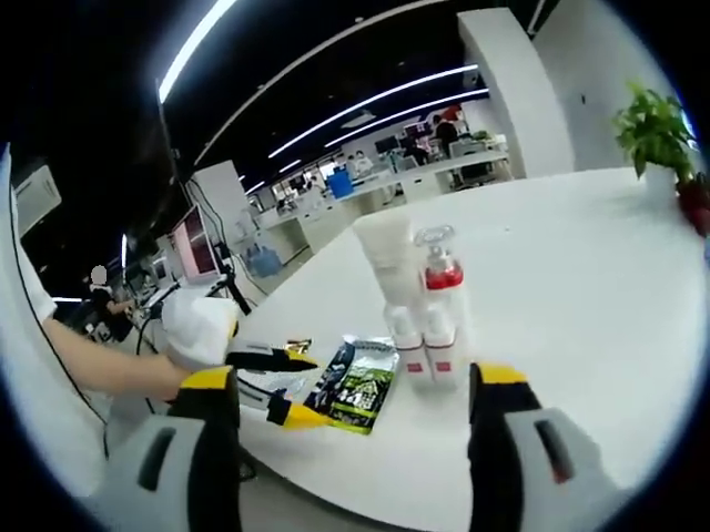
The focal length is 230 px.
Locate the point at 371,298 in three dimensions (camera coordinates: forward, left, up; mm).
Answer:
(474, -38, -70)

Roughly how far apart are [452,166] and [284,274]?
2.784 metres

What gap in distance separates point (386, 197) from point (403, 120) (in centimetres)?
258.3

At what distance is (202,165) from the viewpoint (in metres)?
3.918

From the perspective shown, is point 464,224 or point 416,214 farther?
point 416,214

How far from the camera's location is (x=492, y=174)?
8.082 feet

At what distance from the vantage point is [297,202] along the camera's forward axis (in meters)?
3.225

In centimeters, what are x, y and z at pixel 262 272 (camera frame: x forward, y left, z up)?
(367.2, 149.8, -12.3)

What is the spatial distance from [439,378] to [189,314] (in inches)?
9.76

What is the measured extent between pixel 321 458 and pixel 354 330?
0.233 m

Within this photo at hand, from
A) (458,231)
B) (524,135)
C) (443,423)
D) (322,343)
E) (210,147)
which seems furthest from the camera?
(210,147)

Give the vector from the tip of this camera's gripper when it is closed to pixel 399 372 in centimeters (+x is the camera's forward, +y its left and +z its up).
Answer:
(14.7, -5.0, -8.5)

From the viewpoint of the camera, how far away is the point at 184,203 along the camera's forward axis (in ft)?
2.219

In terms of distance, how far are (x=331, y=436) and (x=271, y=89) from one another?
12.717ft

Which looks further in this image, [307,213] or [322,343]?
[307,213]

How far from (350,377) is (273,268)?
3.612 meters

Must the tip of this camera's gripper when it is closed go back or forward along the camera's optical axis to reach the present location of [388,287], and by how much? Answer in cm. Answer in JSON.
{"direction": "forward", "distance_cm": 11.3}

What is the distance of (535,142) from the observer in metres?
1.637

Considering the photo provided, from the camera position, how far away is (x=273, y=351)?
0.268m

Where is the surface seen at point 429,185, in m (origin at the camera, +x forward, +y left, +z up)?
(2.175, -0.782, 0.802)

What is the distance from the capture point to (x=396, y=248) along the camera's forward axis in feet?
0.716

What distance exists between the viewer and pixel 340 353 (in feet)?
1.160

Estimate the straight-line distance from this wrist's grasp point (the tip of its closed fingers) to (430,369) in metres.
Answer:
0.117

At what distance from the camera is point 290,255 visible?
3.955 m

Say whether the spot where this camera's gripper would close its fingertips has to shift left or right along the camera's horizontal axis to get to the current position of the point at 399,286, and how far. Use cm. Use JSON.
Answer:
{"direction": "right", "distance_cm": 3.7}

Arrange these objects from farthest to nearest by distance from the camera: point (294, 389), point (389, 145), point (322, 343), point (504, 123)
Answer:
point (389, 145) > point (504, 123) > point (322, 343) > point (294, 389)

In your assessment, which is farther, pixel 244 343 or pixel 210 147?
pixel 210 147
